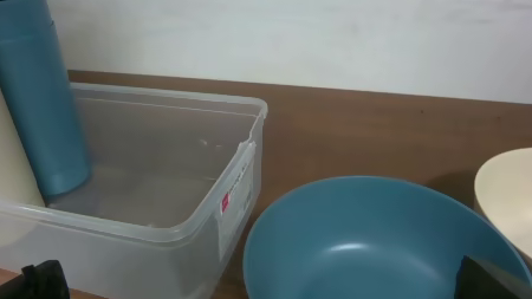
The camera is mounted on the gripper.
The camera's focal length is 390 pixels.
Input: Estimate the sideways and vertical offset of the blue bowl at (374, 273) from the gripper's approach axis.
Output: Right: 9.3 centimeters, down: 14.4 centimeters.
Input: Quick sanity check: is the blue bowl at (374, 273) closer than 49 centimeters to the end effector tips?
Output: Yes.
